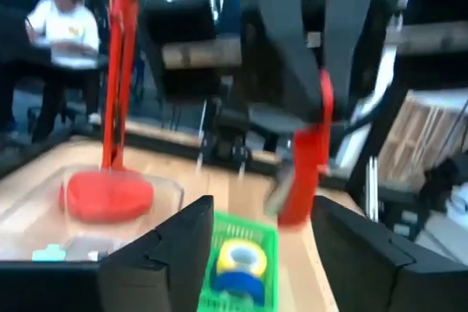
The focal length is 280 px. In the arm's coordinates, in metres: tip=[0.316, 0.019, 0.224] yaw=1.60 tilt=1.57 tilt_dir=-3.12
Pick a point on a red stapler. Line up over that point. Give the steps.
Red stapler: pixel (306, 169)
Going straight down, the gripper lands: below the picture
Error right in the picture ~ 0.015 m
Error up in the picture ~ 0.009 m
Picture right, in the arm's axes = (cos(yaw), sin(yaw)) = (cos(1.60), sin(1.60)) = (-0.029, 1.000)
Picture up, in the arm's axes = (-sin(yaw), cos(yaw)) = (-1.000, -0.029)
Move = error right * picture right + error up * picture up = 0.015 * (-0.029, 1.000) + 0.009 * (-1.000, -0.029) = (-0.009, 0.015) m
Target = tip + move = (0.316, 0.019) + (-0.009, 0.015) = (0.307, 0.034) m
Distance to move = sqrt((-0.009)**2 + 0.015**2) = 0.017 m
Lined up before moving (within 0.02 m)? 0.017 < 0.02, so yes
